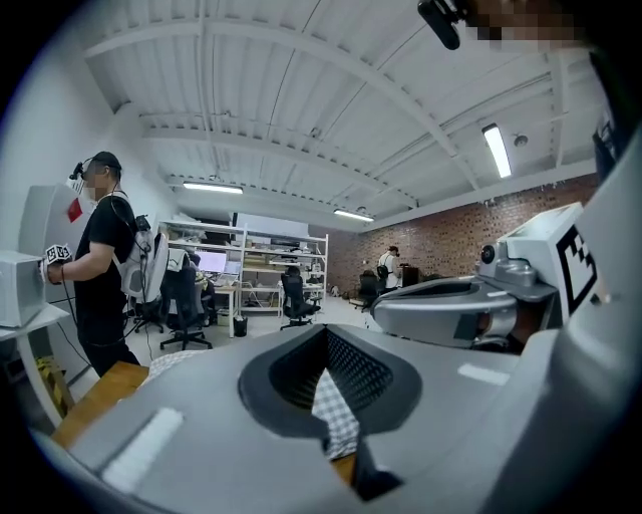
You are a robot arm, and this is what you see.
Q: Checking: how far is the point at (245, 334) from my camera right now?
A: Approximately 2.65 m.
